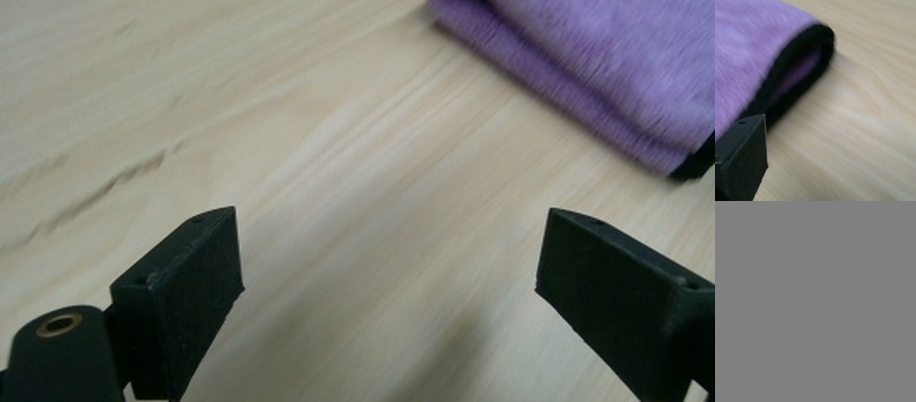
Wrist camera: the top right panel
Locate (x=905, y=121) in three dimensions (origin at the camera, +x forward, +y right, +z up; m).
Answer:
(0.148, 0.055, -0.013)

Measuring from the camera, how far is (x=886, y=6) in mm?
221

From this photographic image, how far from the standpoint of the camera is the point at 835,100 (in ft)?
0.53

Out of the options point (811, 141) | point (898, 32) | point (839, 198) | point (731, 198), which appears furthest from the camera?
point (898, 32)

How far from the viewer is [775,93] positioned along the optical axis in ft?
0.49

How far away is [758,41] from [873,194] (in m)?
0.12

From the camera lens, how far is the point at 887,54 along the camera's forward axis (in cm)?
18.4

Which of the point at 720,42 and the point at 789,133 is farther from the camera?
the point at 720,42

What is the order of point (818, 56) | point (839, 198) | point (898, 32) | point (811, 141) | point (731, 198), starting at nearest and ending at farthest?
1. point (731, 198)
2. point (839, 198)
3. point (811, 141)
4. point (818, 56)
5. point (898, 32)

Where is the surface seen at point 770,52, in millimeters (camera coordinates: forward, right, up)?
(160, -28, 31)

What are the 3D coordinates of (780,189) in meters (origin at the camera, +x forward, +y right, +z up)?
(0.129, -0.018, -0.047)

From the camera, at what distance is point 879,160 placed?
0.13 m

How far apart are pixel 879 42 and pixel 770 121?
105mm

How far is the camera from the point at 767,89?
0.455 feet

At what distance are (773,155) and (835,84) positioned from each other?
0.211 feet

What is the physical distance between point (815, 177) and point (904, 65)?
0.10 metres

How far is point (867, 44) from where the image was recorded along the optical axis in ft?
0.63

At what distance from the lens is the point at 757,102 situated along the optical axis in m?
0.14

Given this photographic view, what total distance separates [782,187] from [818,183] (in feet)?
0.06

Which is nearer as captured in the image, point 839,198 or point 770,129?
point 839,198

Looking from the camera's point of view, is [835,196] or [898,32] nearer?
[835,196]

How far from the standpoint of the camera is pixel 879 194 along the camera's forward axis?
123 mm

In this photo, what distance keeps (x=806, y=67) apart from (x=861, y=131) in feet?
0.19
